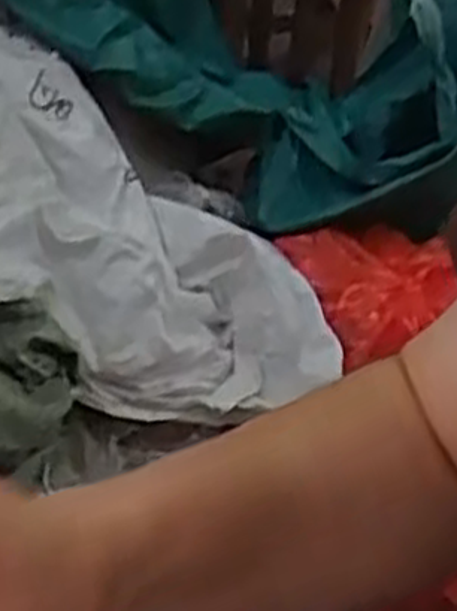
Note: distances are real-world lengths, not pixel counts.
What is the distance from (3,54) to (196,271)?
1.156 ft

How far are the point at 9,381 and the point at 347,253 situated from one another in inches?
21.53

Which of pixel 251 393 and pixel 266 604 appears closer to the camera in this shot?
pixel 266 604

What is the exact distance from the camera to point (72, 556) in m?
0.27

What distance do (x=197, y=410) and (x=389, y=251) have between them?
14.14 inches

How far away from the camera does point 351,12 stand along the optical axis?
1732 mm

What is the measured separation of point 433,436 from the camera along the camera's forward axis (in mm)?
375

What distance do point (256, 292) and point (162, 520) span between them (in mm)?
965

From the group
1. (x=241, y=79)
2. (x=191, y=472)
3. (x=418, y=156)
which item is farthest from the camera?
(x=241, y=79)

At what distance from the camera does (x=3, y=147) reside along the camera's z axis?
1.18 metres

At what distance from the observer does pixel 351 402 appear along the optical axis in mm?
391

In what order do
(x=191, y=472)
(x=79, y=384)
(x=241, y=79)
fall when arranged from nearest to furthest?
(x=191, y=472)
(x=79, y=384)
(x=241, y=79)

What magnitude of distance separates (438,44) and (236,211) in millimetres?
328

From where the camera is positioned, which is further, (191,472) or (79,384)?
(79,384)

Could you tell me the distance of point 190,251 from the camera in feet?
4.14

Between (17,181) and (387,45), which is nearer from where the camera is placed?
(17,181)

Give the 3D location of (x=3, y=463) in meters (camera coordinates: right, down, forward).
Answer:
(-0.212, 0.149, 1.003)

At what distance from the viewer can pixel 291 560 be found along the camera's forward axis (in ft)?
1.14

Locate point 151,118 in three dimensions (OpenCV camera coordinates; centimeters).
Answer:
(-10.2, -24.4, 144.1)

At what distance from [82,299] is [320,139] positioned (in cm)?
48.0

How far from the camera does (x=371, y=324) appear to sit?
1.23 metres

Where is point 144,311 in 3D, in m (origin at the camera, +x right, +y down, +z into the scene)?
(-0.090, 0.006, 1.153)

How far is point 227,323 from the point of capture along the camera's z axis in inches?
49.55
